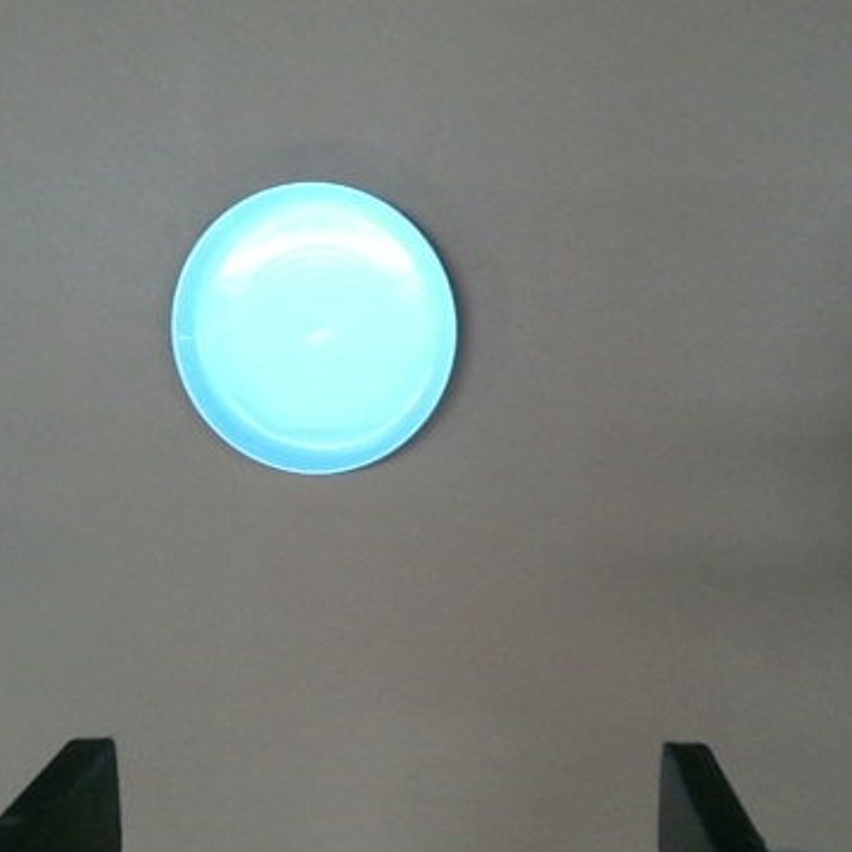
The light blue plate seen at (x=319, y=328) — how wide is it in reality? Around 18.7 centimetres.
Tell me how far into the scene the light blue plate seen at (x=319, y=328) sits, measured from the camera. Around 60.0 centimetres.
